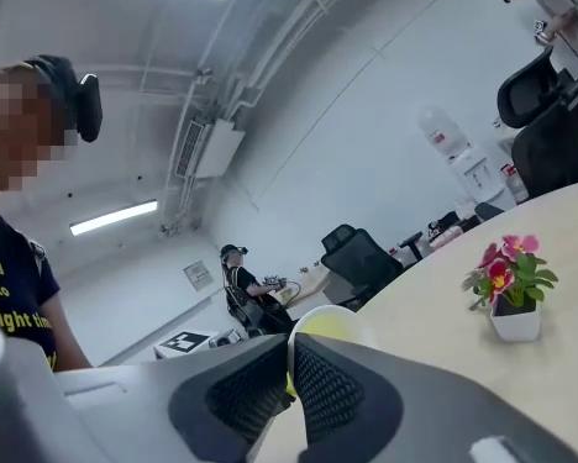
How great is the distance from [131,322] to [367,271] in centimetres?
355.7

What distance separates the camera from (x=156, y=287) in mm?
2918

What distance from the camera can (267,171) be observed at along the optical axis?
264.6 cm

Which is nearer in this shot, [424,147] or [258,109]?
[424,147]

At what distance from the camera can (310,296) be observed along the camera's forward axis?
1.514 m

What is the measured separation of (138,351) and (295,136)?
3.934m

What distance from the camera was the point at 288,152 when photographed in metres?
2.356

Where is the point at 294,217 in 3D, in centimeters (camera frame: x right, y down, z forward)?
(7.7, -19.2, 260.7)

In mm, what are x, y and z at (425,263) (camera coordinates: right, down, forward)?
(483, 109, 560)

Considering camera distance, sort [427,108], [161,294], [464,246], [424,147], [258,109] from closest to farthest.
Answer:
[464,246] → [427,108] → [424,147] → [258,109] → [161,294]

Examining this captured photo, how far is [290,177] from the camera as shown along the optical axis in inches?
96.37

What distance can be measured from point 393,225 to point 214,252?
368.2 cm

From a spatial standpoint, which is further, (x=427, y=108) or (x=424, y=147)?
(x=424, y=147)

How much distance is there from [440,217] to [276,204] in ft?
6.852

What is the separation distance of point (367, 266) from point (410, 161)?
112.3 cm

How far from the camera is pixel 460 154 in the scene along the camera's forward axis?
3.871ft

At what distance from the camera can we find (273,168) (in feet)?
8.439

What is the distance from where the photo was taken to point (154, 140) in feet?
7.099

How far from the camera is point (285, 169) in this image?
96.69 inches

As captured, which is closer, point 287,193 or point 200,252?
point 287,193

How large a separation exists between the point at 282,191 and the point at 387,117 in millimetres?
1593

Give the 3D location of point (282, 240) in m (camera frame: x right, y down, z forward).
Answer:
(-0.106, 0.133, 2.868)

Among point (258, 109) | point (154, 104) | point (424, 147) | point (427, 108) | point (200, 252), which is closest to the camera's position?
point (427, 108)
